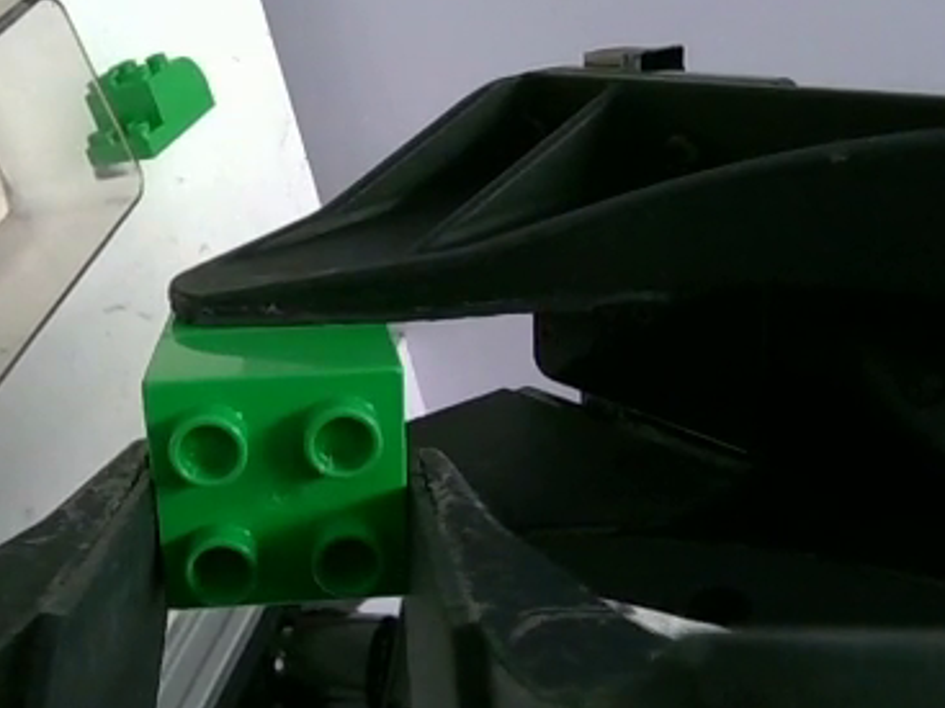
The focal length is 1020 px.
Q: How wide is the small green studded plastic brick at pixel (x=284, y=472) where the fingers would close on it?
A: It measures about 3.2 cm.
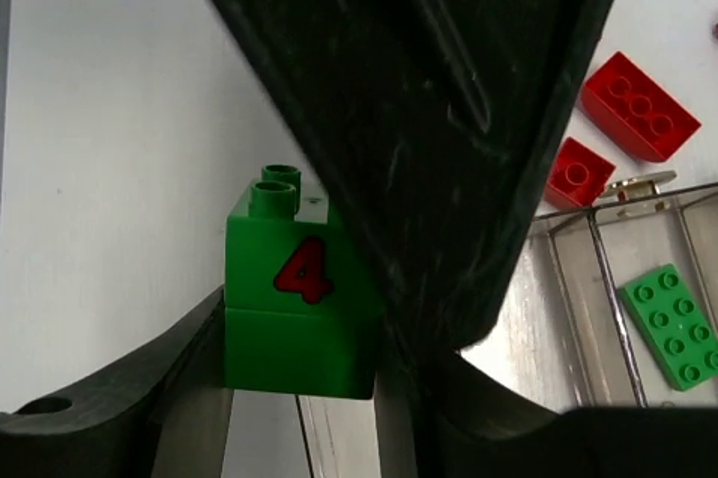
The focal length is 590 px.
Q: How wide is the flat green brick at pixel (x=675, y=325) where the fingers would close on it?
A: It measures about 3.6 cm.
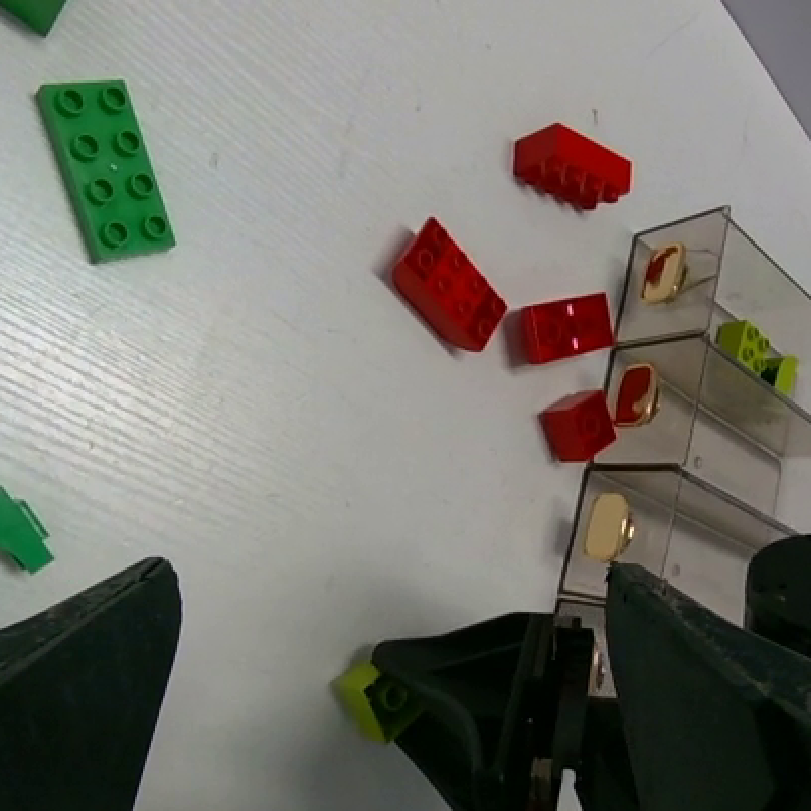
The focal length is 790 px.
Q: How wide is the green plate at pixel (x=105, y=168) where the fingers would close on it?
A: It measures about 3.3 cm.
